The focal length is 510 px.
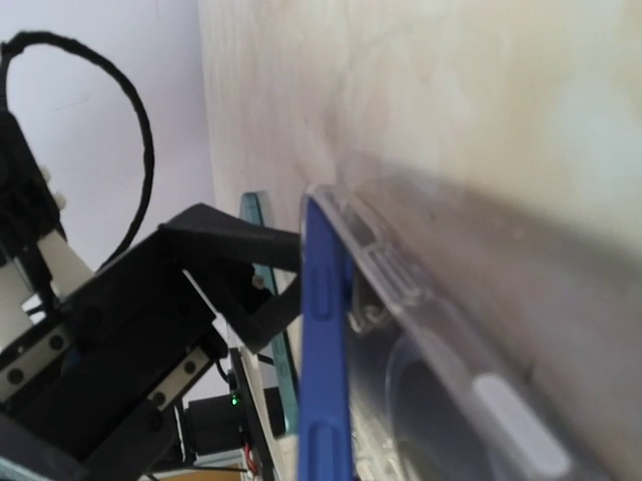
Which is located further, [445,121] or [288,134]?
[288,134]

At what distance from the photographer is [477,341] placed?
0.086 meters

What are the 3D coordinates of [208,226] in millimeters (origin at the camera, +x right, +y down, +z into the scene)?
(-40, -5, 189)

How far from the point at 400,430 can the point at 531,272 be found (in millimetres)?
67

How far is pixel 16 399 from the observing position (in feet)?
0.539

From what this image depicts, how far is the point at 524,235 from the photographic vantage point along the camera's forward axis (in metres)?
0.073

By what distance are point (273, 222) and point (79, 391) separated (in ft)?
0.428

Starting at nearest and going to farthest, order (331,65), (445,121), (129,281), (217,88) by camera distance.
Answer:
(445,121), (331,65), (129,281), (217,88)

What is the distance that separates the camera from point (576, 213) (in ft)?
0.202

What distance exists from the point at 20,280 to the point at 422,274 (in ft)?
0.508

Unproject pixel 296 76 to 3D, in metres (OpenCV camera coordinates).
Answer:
(-0.007, -0.060, 0.181)

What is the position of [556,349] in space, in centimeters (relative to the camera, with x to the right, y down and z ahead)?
(3.4, 1.6, 6.8)

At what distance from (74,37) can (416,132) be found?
0.578m

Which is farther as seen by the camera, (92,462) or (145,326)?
(145,326)

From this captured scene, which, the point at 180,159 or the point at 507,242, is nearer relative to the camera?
the point at 507,242

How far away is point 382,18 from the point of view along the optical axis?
10.7 centimetres

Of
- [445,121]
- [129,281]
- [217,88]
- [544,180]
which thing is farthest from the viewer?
[217,88]

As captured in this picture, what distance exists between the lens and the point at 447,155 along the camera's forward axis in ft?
0.297

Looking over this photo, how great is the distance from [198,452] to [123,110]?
40.6 centimetres

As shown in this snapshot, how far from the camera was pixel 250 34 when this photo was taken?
0.258 metres

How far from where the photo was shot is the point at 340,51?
0.442 ft

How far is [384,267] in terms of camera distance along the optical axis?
10.7cm

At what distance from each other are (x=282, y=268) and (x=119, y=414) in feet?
0.276
